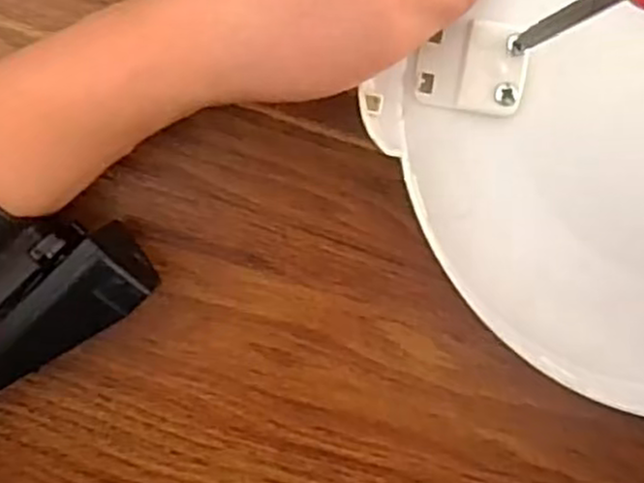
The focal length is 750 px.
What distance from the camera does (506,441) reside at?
30.8 centimetres

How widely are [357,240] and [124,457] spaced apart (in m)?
0.124

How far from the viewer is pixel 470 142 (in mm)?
264

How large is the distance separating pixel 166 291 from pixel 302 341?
2.23 inches

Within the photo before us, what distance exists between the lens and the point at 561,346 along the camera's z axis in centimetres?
27.3

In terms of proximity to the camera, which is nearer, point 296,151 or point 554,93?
point 554,93

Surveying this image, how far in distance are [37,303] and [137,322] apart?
5.0cm

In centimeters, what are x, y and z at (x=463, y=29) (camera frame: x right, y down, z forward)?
(5.0, -7.5, 25.6)

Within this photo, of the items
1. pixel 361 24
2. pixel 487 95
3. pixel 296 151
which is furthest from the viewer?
pixel 296 151

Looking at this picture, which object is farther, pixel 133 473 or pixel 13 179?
pixel 133 473

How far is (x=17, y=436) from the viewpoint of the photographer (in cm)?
29.7

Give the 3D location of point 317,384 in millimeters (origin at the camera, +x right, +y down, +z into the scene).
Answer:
(-2, 55, 301)

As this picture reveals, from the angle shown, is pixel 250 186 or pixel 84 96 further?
pixel 250 186

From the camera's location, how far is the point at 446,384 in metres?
0.303

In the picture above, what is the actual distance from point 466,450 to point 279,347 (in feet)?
0.277

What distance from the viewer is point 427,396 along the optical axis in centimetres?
30.3

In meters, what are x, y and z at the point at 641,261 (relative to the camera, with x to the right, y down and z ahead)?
(0.111, 0.006, 0.265)

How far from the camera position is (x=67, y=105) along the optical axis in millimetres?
215

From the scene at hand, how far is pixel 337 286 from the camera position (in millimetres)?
296

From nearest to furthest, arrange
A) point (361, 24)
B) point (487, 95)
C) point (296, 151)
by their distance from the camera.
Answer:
point (361, 24), point (487, 95), point (296, 151)

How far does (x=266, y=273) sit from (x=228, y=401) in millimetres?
52

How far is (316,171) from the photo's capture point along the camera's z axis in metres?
0.290

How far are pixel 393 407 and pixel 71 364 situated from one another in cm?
12.7
